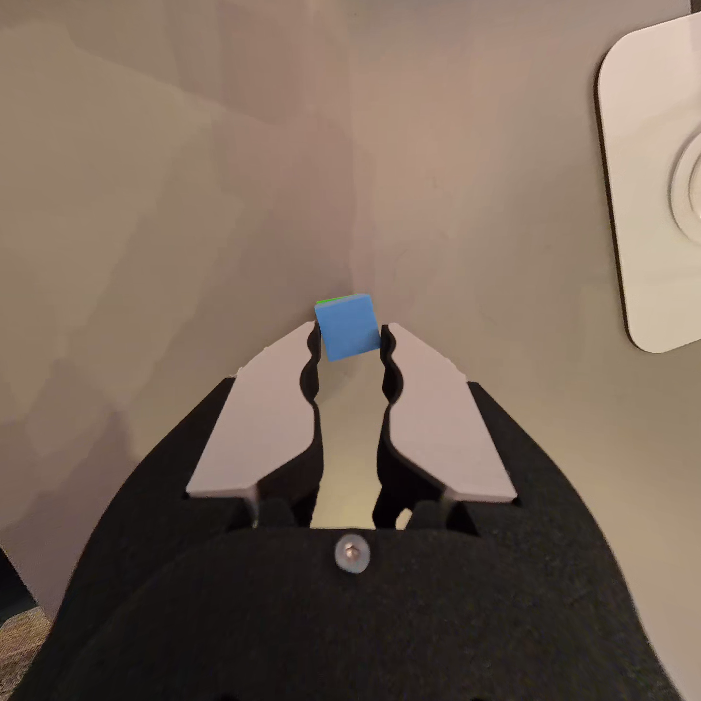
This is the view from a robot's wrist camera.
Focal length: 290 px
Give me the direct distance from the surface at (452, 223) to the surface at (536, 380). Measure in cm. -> 14.1 cm.
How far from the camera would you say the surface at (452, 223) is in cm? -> 20.9 cm.
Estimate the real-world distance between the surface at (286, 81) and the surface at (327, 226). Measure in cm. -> 8.8 cm.
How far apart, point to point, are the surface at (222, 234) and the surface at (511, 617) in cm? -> 21.9 cm.
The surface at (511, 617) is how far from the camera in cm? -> 4.3 cm.
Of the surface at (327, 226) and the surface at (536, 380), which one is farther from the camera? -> The surface at (536, 380).
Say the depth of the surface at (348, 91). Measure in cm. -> 18.8 cm.
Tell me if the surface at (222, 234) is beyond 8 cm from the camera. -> Yes.
